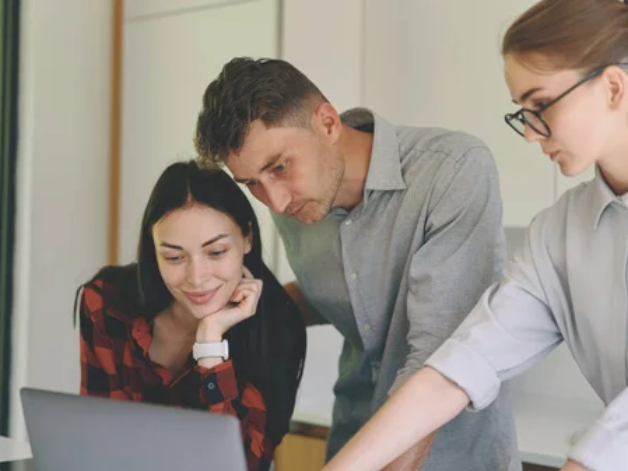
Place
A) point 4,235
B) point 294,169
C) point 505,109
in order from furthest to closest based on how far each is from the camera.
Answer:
1. point 4,235
2. point 505,109
3. point 294,169

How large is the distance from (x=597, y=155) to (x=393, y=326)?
62 centimetres

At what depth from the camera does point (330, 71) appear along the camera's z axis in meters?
3.29

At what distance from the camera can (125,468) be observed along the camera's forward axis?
1366 mm

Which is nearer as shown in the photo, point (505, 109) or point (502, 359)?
point (502, 359)

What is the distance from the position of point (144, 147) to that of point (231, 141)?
2.16 m

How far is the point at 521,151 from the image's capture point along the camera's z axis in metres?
2.88

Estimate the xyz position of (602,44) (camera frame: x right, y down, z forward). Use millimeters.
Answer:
(361, -240, 1311)

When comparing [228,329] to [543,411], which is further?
[543,411]

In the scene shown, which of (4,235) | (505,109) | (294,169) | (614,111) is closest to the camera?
(614,111)

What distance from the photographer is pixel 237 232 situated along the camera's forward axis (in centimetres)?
201

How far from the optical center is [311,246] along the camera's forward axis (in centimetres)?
202

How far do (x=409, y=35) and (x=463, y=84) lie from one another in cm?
27

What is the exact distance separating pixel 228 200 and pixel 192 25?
1849 millimetres

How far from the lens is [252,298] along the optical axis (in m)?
2.00

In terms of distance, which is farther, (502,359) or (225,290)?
(225,290)

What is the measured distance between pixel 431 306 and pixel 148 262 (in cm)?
66

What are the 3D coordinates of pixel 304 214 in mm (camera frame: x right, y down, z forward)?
(-18, -38, 1873)

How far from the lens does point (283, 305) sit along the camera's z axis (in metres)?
2.08

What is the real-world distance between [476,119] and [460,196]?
4.11ft

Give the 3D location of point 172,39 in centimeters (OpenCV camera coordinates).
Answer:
(-51, -71, 378)

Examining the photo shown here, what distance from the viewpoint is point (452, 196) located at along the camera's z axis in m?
1.76

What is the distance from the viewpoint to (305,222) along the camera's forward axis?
6.22ft
